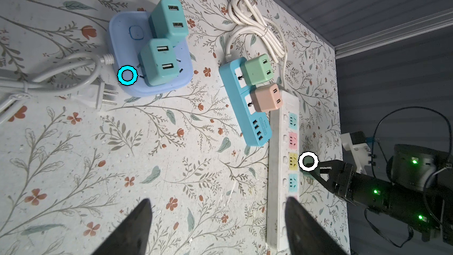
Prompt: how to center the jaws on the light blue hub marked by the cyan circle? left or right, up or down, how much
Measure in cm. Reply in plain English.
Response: In the plane perpendicular to the gripper's axis, the tool must move to align with the light blue hub marked by the cyan circle by 10.2 centimeters left and 2.3 centimeters up.

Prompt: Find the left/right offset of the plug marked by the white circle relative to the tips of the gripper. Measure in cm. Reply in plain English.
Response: The lateral move that lines the hand up with the plug marked by the white circle is 23.7 centimeters right.

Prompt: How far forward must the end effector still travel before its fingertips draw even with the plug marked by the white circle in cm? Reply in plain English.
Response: The axial distance from the jaws to the plug marked by the white circle is 29.1 centimeters.

